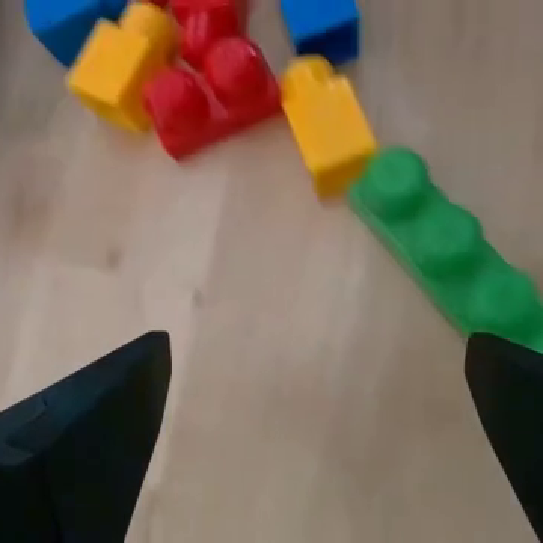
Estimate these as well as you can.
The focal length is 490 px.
- For the gripper to distance itself from the yellow brick at <320, 103>, does it need to move left or right?
= left
- If the robot's other arm moved the small red block at <202, 107> into line with this gripper, toward which side of the image would it move it?
= right
